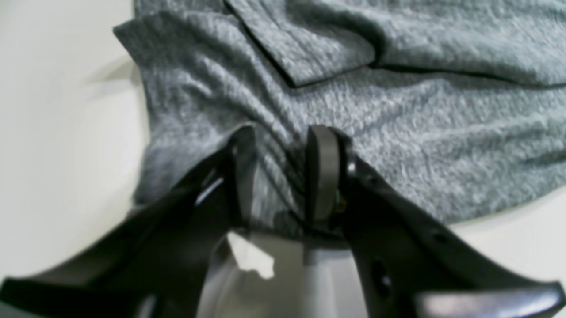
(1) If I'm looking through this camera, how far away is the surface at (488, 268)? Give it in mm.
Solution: Around 50 mm.
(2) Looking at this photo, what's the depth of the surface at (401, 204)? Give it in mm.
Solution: Close to 69 mm.
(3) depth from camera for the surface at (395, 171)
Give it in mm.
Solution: It's 115 mm away.
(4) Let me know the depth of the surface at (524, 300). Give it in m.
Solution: Looks like 0.041 m.
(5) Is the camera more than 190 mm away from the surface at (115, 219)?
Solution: no
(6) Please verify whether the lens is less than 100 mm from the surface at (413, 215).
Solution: yes
